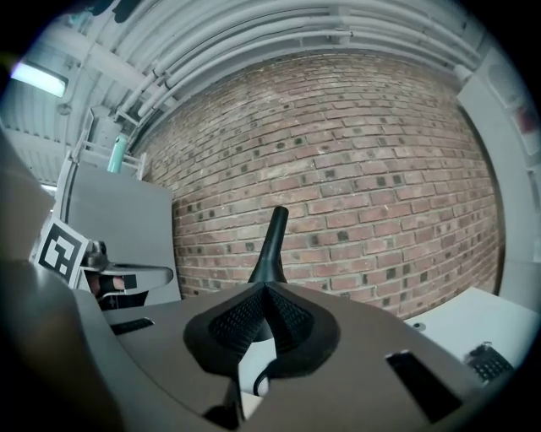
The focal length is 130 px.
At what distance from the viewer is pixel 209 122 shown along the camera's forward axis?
65.2cm

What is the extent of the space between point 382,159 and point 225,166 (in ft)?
2.281

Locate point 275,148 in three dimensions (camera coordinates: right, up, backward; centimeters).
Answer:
(2.3, 29.8, -51.6)

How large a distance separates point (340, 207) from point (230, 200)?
0.453 m

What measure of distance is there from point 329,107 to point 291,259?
0.703 metres

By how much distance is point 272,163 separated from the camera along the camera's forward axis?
20.23 inches

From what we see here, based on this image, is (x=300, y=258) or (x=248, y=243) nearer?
(x=300, y=258)

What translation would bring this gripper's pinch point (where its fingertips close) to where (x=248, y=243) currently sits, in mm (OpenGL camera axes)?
(-83, -56, -412)

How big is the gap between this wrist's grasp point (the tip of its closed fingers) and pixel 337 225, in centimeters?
40.6

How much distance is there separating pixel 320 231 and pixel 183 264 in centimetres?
72.7

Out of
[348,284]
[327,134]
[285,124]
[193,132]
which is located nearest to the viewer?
[348,284]

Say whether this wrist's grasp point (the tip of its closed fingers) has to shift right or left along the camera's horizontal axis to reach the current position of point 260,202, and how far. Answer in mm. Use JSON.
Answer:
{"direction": "left", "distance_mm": 30}

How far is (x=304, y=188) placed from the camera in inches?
18.49

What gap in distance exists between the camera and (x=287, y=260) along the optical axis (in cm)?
46.7

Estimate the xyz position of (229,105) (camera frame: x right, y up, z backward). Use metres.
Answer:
(-0.250, 0.699, -0.623)

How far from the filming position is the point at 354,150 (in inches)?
16.57

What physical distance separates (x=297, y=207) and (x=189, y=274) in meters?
0.661

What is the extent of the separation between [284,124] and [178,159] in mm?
700

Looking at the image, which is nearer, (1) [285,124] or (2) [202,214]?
(1) [285,124]

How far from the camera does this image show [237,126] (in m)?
0.583

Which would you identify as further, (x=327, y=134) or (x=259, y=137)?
(x=259, y=137)

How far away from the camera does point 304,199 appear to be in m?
0.467

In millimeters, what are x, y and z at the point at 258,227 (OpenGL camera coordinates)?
(-47, -41, -512)

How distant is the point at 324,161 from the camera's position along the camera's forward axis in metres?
0.455

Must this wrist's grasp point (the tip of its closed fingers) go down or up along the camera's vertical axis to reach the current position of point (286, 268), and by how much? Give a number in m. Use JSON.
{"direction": "down", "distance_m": 0.144}

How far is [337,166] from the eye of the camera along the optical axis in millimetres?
439

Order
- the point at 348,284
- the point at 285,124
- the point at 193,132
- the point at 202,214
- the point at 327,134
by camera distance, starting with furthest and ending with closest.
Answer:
the point at 193,132
the point at 202,214
the point at 285,124
the point at 327,134
the point at 348,284
